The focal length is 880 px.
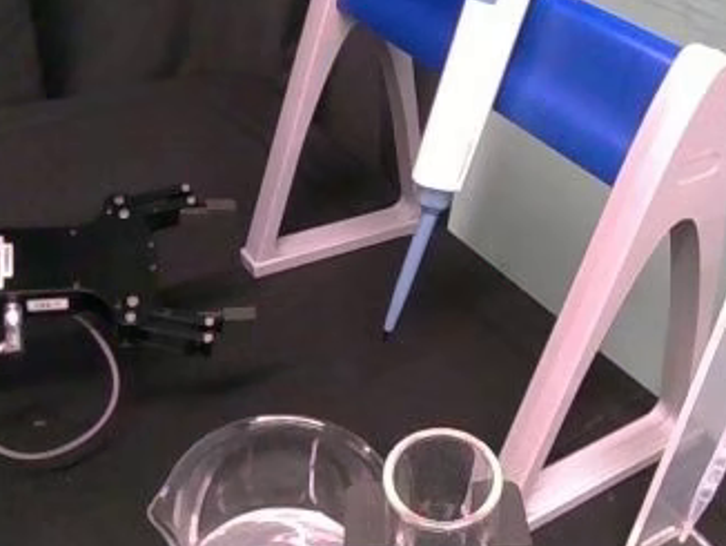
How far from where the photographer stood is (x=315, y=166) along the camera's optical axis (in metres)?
0.80

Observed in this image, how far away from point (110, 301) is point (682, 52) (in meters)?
0.31

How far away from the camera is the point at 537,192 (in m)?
1.05

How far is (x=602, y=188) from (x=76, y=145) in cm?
55.1

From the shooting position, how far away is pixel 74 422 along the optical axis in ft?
1.75

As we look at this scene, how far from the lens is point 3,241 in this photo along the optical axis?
0.47 meters

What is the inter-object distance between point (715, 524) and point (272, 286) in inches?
13.31

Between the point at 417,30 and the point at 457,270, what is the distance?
230 millimetres

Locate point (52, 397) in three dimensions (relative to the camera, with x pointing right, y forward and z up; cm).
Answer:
(-19.3, 54.7, -7.7)

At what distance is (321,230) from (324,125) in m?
0.35

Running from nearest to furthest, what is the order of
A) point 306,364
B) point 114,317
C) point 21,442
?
point 114,317 → point 21,442 → point 306,364

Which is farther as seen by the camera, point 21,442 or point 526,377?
point 526,377

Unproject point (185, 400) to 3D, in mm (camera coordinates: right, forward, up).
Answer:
(-112, 559, -80)

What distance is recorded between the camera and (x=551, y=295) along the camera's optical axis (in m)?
1.08

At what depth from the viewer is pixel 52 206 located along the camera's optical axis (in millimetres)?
723

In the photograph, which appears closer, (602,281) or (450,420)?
(602,281)

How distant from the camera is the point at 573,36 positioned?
42.0 centimetres

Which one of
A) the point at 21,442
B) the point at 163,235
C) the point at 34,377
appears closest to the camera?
the point at 21,442

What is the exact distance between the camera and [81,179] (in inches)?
29.80

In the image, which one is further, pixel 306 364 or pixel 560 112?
pixel 306 364

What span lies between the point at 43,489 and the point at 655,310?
71.0cm

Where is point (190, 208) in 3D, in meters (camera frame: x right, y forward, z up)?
(-0.104, 0.530, 0.039)

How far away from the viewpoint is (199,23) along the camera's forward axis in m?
0.91
